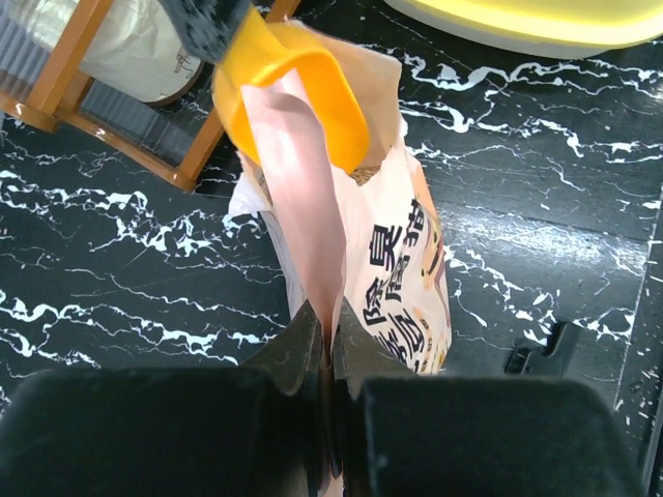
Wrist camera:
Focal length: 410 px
Which sits further from the lens, the surface at (41, 175) or the surface at (357, 266)? surface at (41, 175)
Need the closer of the surface at (137, 24) and the surface at (356, 71) to the camera. surface at (356, 71)
What's the spatial distance between the surface at (357, 266) and the surface at (208, 97) in mm? 348
Tell me how far it is between the surface at (356, 71) and the surface at (440, 84). Report lengths in mm. 239
Depth ordering question: the surface at (440, 84) in front of the surface at (33, 224) relative to the camera? Answer yes or no. yes
How far is the surface at (208, 97) from where the picture was taken in mm? 428
